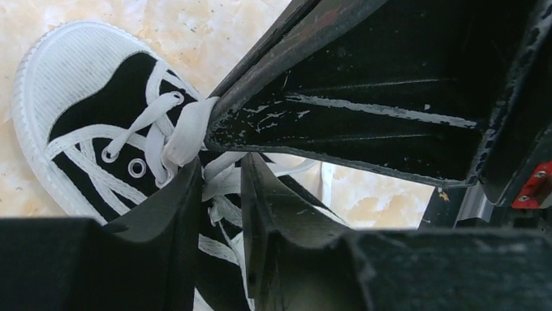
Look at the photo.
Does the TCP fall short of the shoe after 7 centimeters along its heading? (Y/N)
N
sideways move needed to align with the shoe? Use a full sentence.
The lateral offset of the shoe from the gripper fingertips is 6.3 centimeters left.
